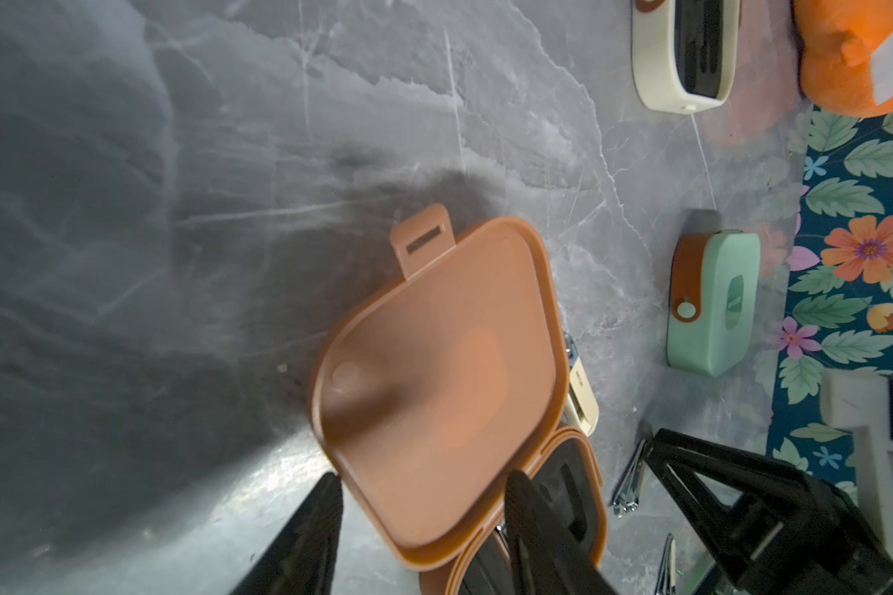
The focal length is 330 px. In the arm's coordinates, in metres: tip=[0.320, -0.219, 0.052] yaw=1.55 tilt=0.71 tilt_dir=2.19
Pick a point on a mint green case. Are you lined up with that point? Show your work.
Mint green case: at (708, 341)
Where the gripper would land if it went straight down: (397, 457)
Offset right in the image ≈ 0.262 m
Offset up in the image ≈ 0.009 m
Image right, in the arm's axes = (cos(yaw), sin(yaw)) = (cos(1.55), sin(1.55)) = (0.021, 1.000)
Image up, in the arm's axes = (-sin(yaw), cos(yaw)) = (-1.000, 0.021)
Move = offset right × image right + offset up × image up = 0.262 × (0.021, 1.000) + 0.009 × (-1.000, 0.021) = (-0.003, 0.262) m
Goal = tip + move = (0.320, -0.219) + (-0.003, 0.262) = (0.317, 0.043) m
Distance to move = √((-0.003)² + 0.262²) = 0.262 m
Lined up (within 0.02 m)? 0.262 ≥ 0.02, so no
